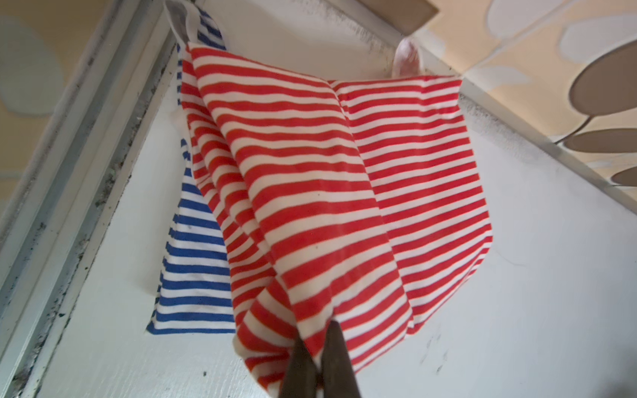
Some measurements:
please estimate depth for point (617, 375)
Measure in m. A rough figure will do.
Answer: 0.37 meters
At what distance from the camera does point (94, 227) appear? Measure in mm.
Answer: 178 millimeters
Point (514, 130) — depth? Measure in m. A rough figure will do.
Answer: 0.32 meters
